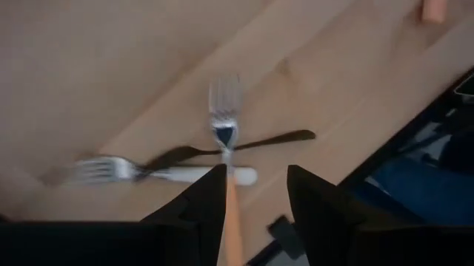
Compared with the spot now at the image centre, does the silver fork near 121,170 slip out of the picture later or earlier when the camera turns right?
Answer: earlier
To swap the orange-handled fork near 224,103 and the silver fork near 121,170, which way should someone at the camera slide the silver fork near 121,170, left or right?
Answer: right
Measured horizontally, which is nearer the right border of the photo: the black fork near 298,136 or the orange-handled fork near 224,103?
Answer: the black fork
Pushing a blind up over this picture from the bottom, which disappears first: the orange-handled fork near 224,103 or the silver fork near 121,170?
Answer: the silver fork
